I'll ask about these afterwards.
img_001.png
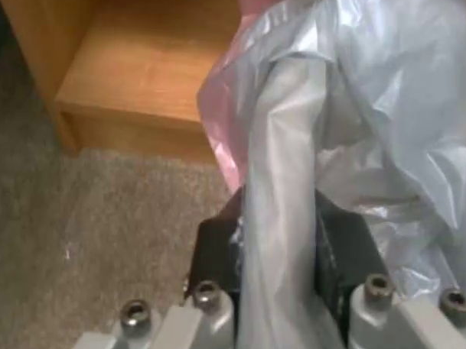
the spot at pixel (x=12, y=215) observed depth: 37 centimeters
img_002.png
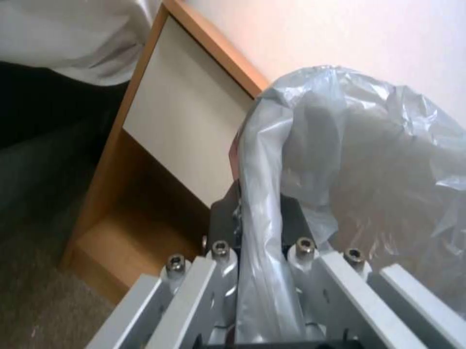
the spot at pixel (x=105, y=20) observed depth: 32 centimeters
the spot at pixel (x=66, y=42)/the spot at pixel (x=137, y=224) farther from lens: The spot at pixel (x=137, y=224)
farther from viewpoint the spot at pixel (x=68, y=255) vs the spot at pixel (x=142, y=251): The spot at pixel (x=142, y=251)
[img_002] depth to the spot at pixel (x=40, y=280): 42 centimeters
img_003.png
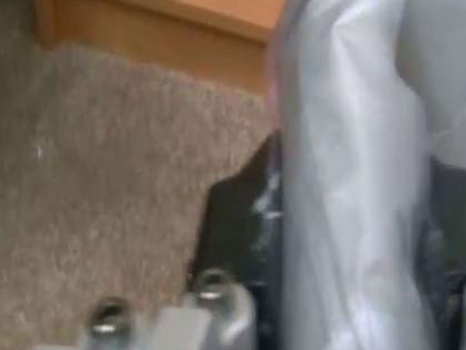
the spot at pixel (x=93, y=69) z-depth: 49 centimeters
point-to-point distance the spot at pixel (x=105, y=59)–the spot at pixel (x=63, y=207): 12 centimeters
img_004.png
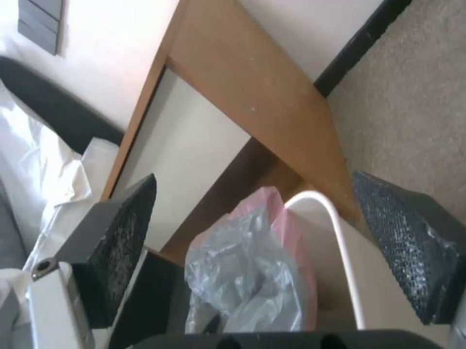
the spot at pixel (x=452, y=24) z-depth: 46 centimeters
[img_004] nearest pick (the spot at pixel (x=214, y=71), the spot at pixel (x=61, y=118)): The spot at pixel (x=214, y=71)
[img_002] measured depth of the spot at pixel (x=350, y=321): 7 centimeters
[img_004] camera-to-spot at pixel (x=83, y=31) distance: 62 centimeters
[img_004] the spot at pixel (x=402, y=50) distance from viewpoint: 54 centimeters
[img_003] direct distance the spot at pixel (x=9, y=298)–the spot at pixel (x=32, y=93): 14 centimeters
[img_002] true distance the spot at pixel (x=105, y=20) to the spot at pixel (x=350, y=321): 38 centimeters
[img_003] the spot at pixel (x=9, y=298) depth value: 38 centimeters
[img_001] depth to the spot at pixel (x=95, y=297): 34 centimeters
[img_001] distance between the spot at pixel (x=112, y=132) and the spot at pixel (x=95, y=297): 12 centimeters
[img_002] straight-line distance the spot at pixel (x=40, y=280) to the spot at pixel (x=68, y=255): 5 centimeters
